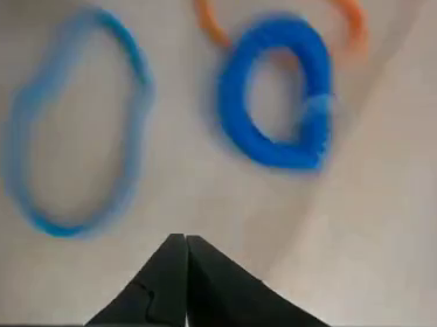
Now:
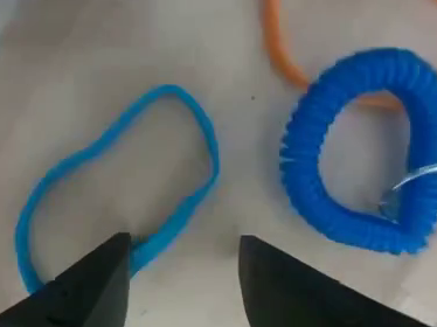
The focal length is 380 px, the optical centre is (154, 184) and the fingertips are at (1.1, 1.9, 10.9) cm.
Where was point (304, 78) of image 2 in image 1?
[229, 40]
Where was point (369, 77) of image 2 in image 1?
[275, 36]
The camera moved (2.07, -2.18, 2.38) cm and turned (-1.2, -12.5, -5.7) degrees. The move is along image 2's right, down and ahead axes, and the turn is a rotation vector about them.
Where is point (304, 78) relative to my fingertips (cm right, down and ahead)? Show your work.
In image 1: (229, 40)
Lens distortion: small
Corrected for the turn = (229, 40) rotated by (1.2, 12.5, 5.7) degrees = (338, 33)
Shift in y = 33 - 78 = -45 px
Pixels from centre = 33 - 184 = -151 px
Depth = (focal length * move down - pixels from centre * move ahead) / shift = (380 * (-2.18) - (-151) * 2.38) / (-45) = (-828.4 - (-359.38)) / (-45) = -469.02 / (-45) = 10.4 cm
Right of the camera = (x - centre x) * depth / focal length = (304 - 154) * 10.4 / 380 = 4.1 cm
Down from the camera = (y - centre y) * depth / focal length = (78 - 184) * 10.4 / 380 = -2.9 cm
Offset = (right, down, depth) - fingertips = (4.1, -2.9, 10.4) - (1.1, 1.9, 10.9) = (3.0, -4.8, -0.5) cm
Is that point where the fingertips would close? no
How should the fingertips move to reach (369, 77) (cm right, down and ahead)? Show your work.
In image 1: (275, 36)
Lens distortion: small
Corrected for the turn = (275, 36) rotated by (1.2, 12.5, 5.7) degrees = (393, 29)
Shift in y = 29 - 77 = -48 px
Pixels from centre = 29 - 184 = -155 px
Depth = (focal length * move down - pixels from centre * move ahead) / shift = (380 * (-2.18) - (-155) * 2.38) / (-48) = (-828.4 - (-368.9)) / (-48) = -459.5 / (-48) = 9.6 cm
Right of the camera = (x - centre x) * depth / focal length = (369 - 154) * 9.6 / 380 = 5.4 cm
Down from the camera = (y - centre y) * depth / focal length = (77 - 184) * 9.6 / 380 = -2.7 cm
Offset = (right, down, depth) - fingertips = (5.4, -2.7, 9.6) - (1.1, 1.9, 10.9) = (4.3, -4.6, -1.3) cm
Is that point where the fingertips would close? no
